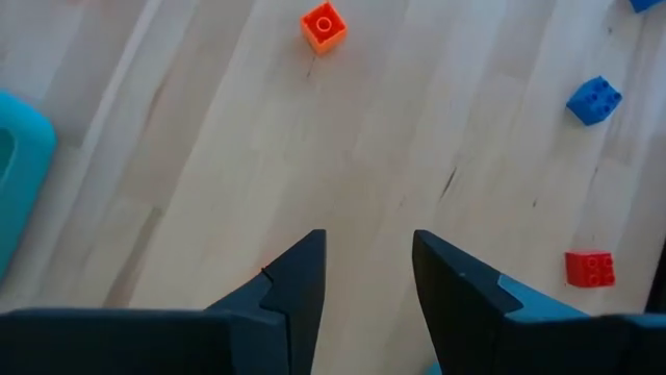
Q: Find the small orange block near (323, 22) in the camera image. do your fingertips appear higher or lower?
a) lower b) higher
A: a)
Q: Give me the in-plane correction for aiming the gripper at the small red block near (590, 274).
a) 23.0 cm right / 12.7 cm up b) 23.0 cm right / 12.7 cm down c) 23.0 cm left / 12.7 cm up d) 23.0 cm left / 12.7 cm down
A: b)
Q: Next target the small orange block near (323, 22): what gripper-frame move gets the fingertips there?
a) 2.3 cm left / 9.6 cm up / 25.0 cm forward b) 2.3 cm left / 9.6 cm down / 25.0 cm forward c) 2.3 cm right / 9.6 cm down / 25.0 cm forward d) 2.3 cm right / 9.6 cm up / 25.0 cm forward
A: a)
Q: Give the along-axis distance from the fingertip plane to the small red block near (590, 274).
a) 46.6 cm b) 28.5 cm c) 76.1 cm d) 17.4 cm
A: d)
